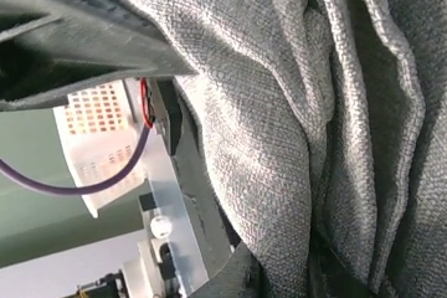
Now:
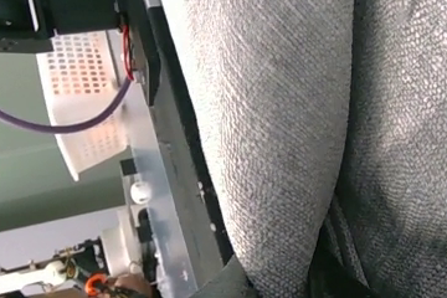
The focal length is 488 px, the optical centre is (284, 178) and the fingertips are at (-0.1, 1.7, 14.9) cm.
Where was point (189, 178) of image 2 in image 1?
[217, 233]
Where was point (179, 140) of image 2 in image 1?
[204, 194]
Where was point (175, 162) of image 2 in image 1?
[202, 216]
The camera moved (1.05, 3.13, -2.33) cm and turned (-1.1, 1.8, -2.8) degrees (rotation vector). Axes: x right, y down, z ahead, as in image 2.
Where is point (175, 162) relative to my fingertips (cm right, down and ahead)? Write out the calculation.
Match in image 1: (202, 216)
Lens distortion: small
Without the rotation = (202, 216) rotated by (1.1, -1.8, 2.8) degrees = (185, 202)
Disparity in y = 202 - 162 = 40 px
Pixels from centre = 202 - 178 = 24 px
Depth = (focal length · move down - pixels from centre · move ahead) / disparity = (488 · 3.13 - 24 · (-2.33)) / 40 = (1527.44 - (-55.92)) / 40 = 1583.36 / 40 = 39.6 cm
Right of the camera = (x - centre x) · depth / focal length = (175 - 284) · 39.6 / 488 = -8.8 cm
Down from the camera = (y - centre y) · depth / focal length = (162 - 178) · 39.6 / 488 = -1.3 cm
From the fingertips = (right, down, depth) - fingertips = (-8.8, -1.3, 39.6) - (-0.1, 1.7, 14.9) = (-8.7, -3.0, 24.7) cm
Between the fingers? no
